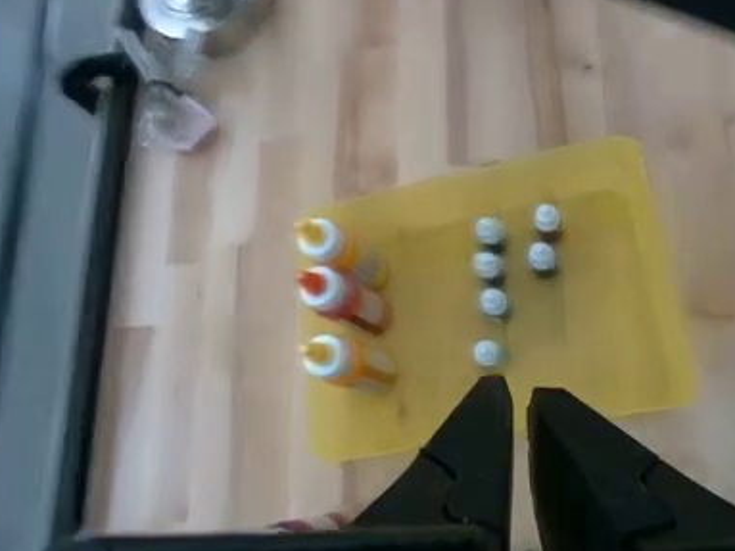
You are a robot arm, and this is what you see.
- Give the depth of the spot at (544,47) relative to the camera.
[A] 723 millimetres [B] 515 millimetres [C] 1015 millimetres
- [B] 515 millimetres
- Measure how far the yellow mat at (618,310) and the spot at (294,528) are from each other.
[A] 271 millimetres [B] 477 millimetres [C] 838 millimetres
- [A] 271 millimetres
- Tell me the distance between the spot at (544,47) and the spot at (551,85).
[A] 82 millimetres [B] 38 millimetres
- [B] 38 millimetres
- Hey, which is nearer the camera, the yellow mat at (618,310) or the spot at (551,85)?
[A] the yellow mat at (618,310) [B] the spot at (551,85)
- [A] the yellow mat at (618,310)
